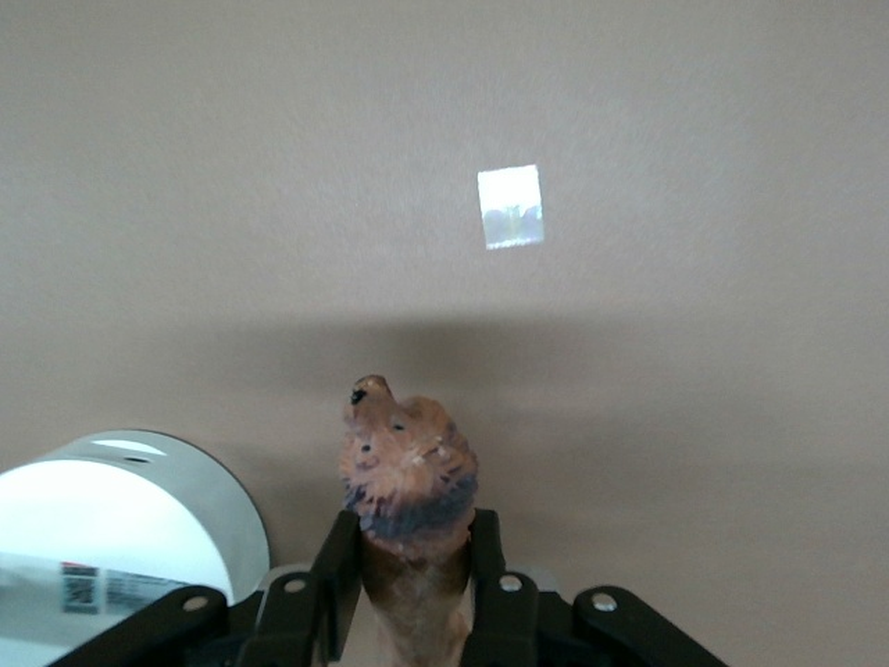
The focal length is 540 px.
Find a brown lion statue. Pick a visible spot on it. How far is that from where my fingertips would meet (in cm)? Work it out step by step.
Where the fingertips would meet: pixel (415, 543), depth ≈ 16.4 cm
Brown lion statue: pixel (406, 474), depth ≈ 12.2 cm
Ahead = object depth - fingertip depth = 12.2 - 16.4 = -4.2 cm
Right of the fingertips ≈ 0.1 cm
Down from the fingertips ≈ -3.2 cm
Total distance = sqrt(ahead^2 + right^2 + down^2) = sqrt((-4.2)^2 + 0.1^2 + (-3.2)^2) = 5.3 cm
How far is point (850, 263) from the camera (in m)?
0.214
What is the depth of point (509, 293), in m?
0.219
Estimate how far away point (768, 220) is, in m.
0.213
